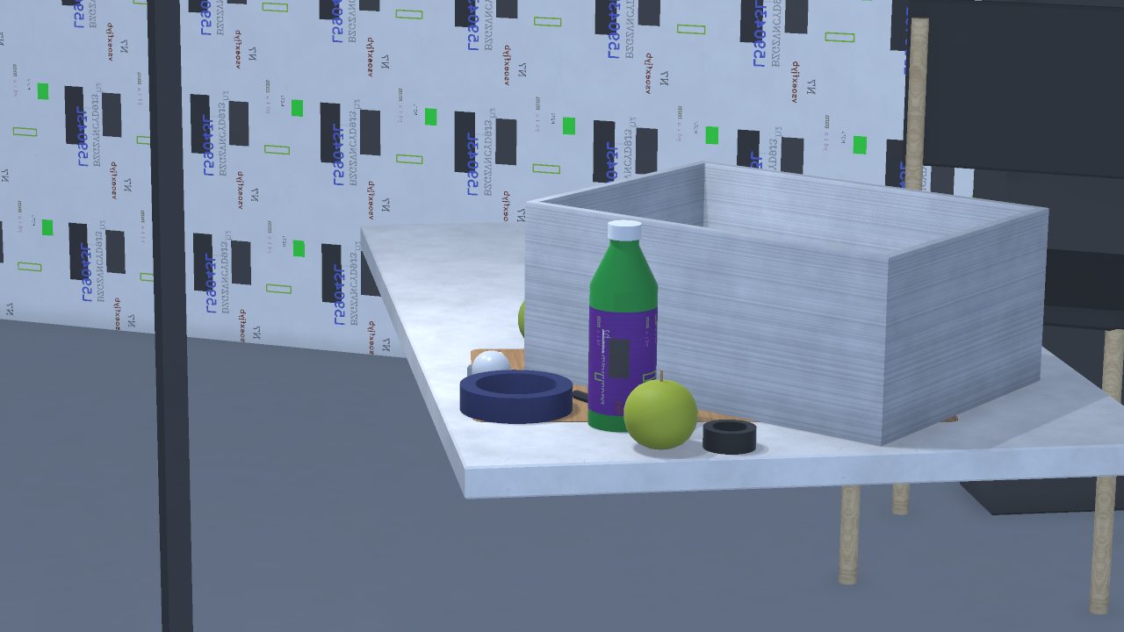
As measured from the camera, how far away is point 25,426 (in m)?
4.95

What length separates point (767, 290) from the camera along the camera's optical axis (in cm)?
244.4

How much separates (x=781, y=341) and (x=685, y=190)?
387 millimetres

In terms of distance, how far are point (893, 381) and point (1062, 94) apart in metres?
1.97

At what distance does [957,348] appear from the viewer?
2487 mm

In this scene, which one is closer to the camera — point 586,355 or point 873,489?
point 586,355

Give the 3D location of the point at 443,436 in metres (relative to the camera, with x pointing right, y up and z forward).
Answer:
(-0.109, -0.111, 2.487)

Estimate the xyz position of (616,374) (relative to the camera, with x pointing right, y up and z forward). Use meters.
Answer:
(0.049, -0.052, 2.422)

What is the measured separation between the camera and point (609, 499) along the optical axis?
14.933 feet

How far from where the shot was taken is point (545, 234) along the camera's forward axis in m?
2.59

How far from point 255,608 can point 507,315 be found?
4.140ft

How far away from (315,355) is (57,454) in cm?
83.3

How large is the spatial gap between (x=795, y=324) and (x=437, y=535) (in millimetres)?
1987

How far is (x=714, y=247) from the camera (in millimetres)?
2470

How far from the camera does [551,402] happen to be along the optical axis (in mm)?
2465

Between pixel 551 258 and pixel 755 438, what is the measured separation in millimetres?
316

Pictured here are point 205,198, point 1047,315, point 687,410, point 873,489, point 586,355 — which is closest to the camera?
point 687,410

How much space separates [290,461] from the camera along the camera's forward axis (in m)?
4.75

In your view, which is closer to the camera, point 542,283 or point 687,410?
point 687,410

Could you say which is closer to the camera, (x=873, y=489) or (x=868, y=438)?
(x=868, y=438)

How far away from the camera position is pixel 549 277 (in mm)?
2593

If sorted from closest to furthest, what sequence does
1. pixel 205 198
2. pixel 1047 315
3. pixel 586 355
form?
pixel 586 355 → pixel 1047 315 → pixel 205 198

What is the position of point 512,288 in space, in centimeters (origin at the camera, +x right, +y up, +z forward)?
(-5.5, 3.1, 300.7)
